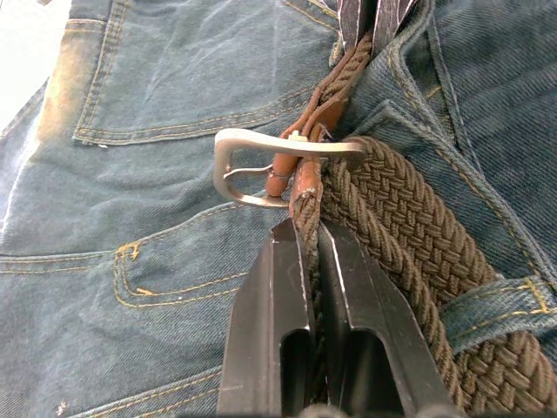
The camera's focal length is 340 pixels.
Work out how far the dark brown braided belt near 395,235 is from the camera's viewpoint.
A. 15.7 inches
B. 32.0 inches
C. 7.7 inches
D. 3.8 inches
D
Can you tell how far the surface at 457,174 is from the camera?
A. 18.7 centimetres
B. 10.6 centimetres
B
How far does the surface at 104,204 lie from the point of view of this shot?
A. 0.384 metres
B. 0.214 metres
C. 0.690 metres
B
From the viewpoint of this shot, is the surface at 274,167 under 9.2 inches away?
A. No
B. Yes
B
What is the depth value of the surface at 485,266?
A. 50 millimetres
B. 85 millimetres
B
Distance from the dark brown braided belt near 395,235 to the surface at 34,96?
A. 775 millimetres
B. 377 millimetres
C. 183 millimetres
B
